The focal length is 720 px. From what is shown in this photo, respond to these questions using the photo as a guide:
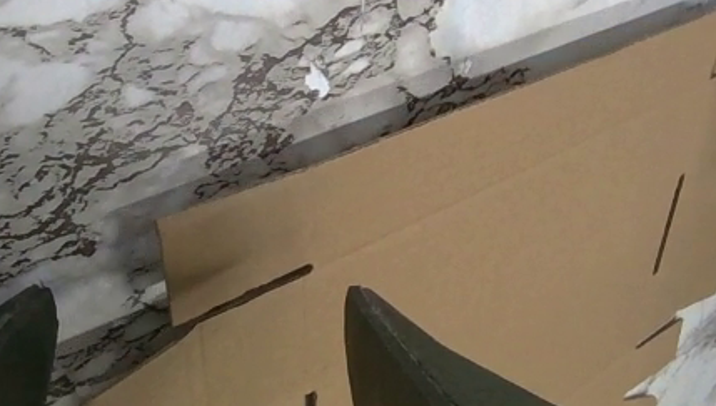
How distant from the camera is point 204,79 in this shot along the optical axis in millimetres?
155

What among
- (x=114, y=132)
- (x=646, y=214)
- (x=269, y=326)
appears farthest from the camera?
(x=646, y=214)

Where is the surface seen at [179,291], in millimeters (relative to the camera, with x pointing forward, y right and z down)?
(162, -41, 20)

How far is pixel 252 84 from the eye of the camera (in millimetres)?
164

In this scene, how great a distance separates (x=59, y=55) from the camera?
13.0 cm

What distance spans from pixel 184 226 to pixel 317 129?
0.045 m

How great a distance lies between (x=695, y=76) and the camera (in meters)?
0.289

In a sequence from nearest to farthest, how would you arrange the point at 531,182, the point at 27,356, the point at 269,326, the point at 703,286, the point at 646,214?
the point at 27,356
the point at 269,326
the point at 531,182
the point at 646,214
the point at 703,286

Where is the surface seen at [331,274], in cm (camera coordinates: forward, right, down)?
(19.6, -0.8, 1.9)

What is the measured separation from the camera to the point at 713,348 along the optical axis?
444 mm

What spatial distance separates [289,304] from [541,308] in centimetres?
12.6

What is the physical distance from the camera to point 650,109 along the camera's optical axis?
27.8cm

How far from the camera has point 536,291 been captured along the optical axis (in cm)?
27.5

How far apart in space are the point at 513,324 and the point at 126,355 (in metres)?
0.155

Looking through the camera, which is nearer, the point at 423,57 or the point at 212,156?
the point at 212,156

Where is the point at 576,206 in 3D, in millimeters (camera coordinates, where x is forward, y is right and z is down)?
(272, 75, 1)

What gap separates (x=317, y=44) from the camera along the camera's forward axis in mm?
174

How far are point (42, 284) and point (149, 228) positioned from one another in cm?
2.6

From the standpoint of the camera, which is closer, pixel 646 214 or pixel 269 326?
pixel 269 326

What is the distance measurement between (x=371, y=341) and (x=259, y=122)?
6.8cm

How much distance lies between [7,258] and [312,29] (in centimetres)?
8.6

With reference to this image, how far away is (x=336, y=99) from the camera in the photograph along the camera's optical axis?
0.184m

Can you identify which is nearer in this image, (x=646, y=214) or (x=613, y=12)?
(x=613, y=12)
